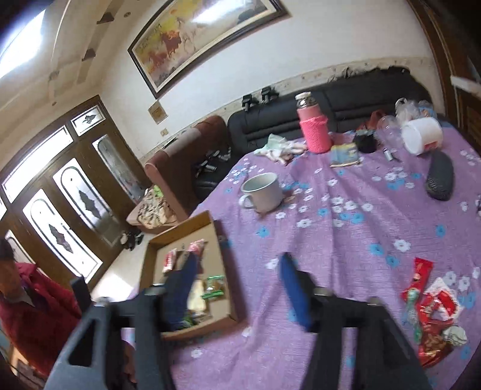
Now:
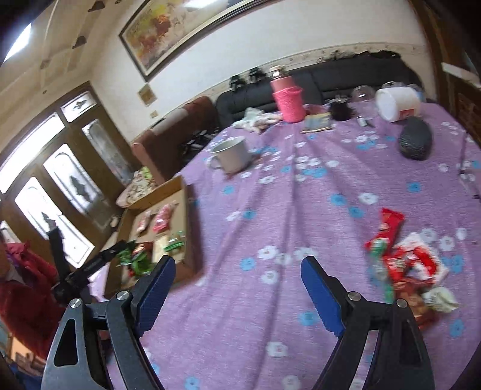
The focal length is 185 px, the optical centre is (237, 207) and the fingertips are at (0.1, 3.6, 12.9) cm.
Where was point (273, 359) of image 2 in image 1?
out of view
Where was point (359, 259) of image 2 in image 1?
[395, 306]
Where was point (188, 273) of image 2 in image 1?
[231, 323]
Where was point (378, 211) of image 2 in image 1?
[410, 259]
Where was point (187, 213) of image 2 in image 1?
[221, 256]
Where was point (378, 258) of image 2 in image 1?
[412, 306]
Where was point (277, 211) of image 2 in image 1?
[319, 260]
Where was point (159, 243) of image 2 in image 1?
[192, 288]
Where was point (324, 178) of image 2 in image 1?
[362, 225]
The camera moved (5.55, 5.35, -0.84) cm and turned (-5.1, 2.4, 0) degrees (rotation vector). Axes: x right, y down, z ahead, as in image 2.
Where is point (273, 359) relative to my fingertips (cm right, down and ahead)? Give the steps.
In image 1: out of view, so can't triangulate
Depth ≈ 13.1 cm
Right of the camera ≈ 3.5 cm
Down from the camera ≈ 14.9 cm
Offset = (right, down, depth) − fingertips = (3.5, 14.9, 13.1) − (0.1, 3.6, 12.9) = (3.4, 11.3, 0.2) cm
If I closed now, would that point be between the fingertips? no
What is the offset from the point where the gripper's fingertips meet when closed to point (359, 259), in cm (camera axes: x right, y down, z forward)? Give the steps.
In image 1: (395, 306)
Lens distortion: too large to triangulate
Depth ≈ 16.7 cm
Right of the camera ≈ 13.5 cm
Down from the camera ≈ 5.8 cm
Offset = (right, down, depth) − fingertips = (13.5, 5.8, 16.7) − (0.1, 3.6, 12.9) = (13.4, 2.2, 3.8) cm
If I closed now, would that point be between the fingertips? no
